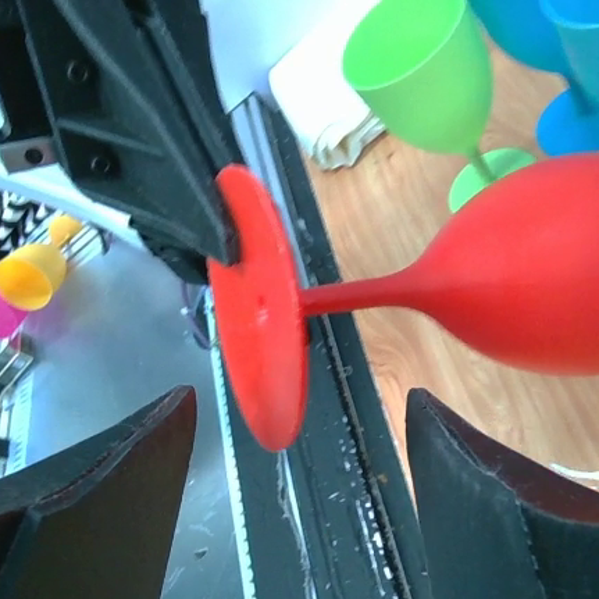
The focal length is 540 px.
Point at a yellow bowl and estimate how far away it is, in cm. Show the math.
Pixel: (28, 277)
Edge pixels: (2, 296), (62, 256)
Apparent span = sqrt((62 - 2)^2 + (296 - 256)^2) = 72 px
Real span: about 10.2 cm
Distance from the camera = focal length * real span / apparent span = 540 * 10.2 / 72 = 76.5 cm
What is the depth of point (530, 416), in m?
0.355
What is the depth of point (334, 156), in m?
0.548
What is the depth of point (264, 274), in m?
0.139
